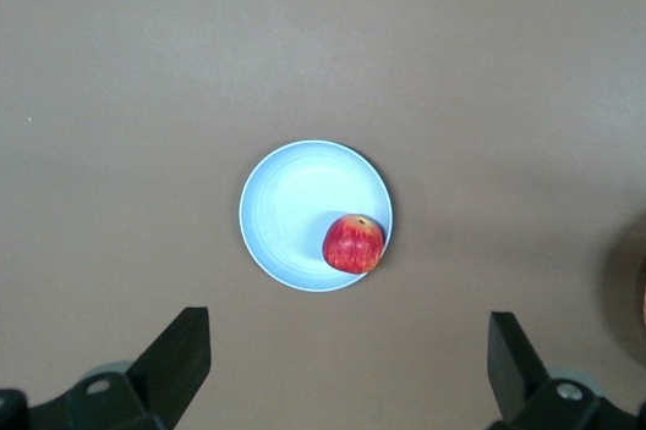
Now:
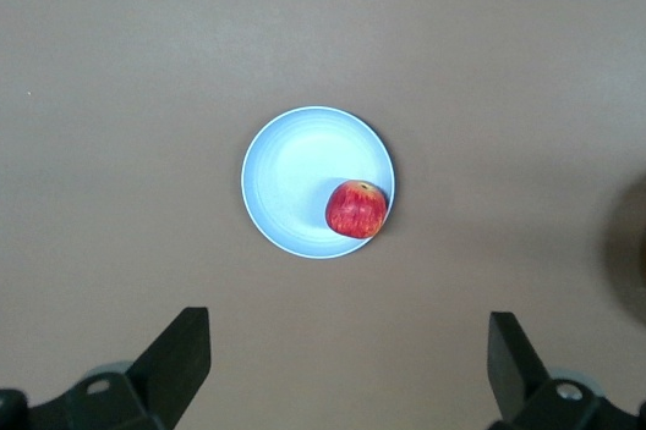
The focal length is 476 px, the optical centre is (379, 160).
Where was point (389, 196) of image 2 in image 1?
[387, 230]
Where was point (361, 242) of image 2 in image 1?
[357, 277]
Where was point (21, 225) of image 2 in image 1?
[16, 249]
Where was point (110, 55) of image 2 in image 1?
[112, 83]
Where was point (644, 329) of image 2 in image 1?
[639, 368]
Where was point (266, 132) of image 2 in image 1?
[265, 164]
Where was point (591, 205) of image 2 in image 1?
[588, 243]
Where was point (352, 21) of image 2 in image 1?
[354, 55]
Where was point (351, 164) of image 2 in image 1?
[349, 197]
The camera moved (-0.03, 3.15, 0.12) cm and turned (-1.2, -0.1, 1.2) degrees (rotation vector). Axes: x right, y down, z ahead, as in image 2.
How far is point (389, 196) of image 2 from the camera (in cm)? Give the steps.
Match in image 1: (387, 230)
Lens distortion: small
Corrected for the turn = (387, 230) rotated by (1.2, 0.1, -1.2) degrees = (389, 220)
Parallax in y = 220 − 196 = 24 px
Pixels from centre = 220 − 160 = 60 px
Depth = (focal length × move down − pixels from centre × move ahead) / parallax = (476 × 3.15 − 60 × 0.12) / 24 = (1499.4 − 7.2) / 24 = 1492.2 / 24 = 62.2 cm
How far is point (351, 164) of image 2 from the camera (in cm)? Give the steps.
Match in image 1: (349, 197)
Lens distortion: small
Corrected for the turn = (349, 197) rotated by (1.2, 0.1, -1.2) degrees = (351, 188)
Parallax in y = 188 − 164 = 24 px
Pixels from centre = 188 − 160 = 28 px
Depth = (focal length × move down − pixels from centre × move ahead) / parallax = (476 × 3.15 − 28 × 0.12) / 24 = (1499.4 − 3.36) / 24 = 1496.04 / 24 = 62.3 cm
